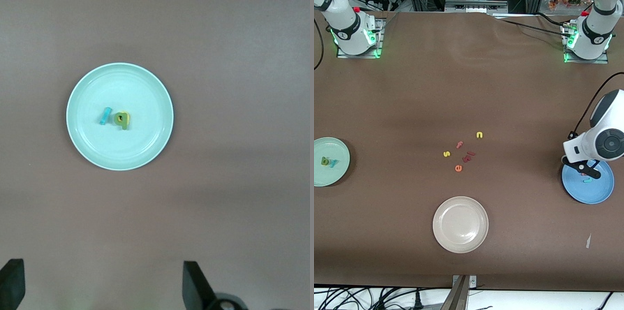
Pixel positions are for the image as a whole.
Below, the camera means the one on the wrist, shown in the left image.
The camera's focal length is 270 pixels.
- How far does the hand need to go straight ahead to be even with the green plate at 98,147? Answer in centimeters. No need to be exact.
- The green plate at 98,147 is 38 centimeters ahead.
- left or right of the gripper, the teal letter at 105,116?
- I'm going with left.
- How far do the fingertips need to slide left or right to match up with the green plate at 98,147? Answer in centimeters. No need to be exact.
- That's 4 centimeters to the left.
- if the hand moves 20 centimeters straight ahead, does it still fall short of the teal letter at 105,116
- yes
